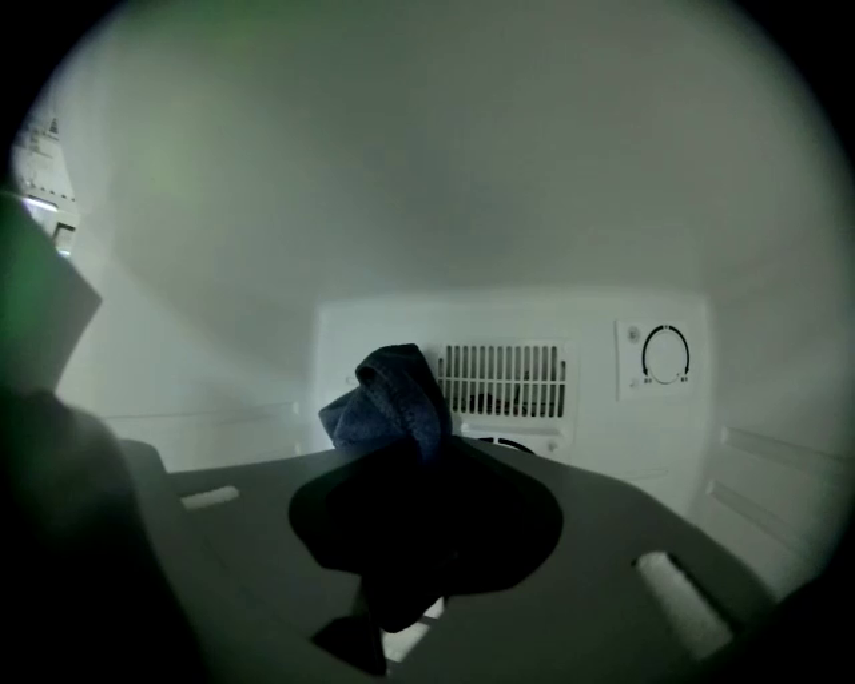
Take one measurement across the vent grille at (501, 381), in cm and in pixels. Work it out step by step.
Real span: about 4.8 cm
Edge pixels: (501, 345), (501, 417)
Span in pixels = 417 - 345 = 72 px
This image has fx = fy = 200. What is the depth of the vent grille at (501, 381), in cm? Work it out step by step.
Distance from the camera = focal length * real span / span in pixels = 200 * 4.8 / 72 = 13.3 cm
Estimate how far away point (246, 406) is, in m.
0.120
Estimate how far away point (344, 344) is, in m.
0.172
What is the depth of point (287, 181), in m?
0.047
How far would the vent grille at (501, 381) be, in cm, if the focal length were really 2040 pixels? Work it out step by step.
Distance from the camera = focal length * real span / span in pixels = 2040 * 4.8 / 72 = 136.0 cm
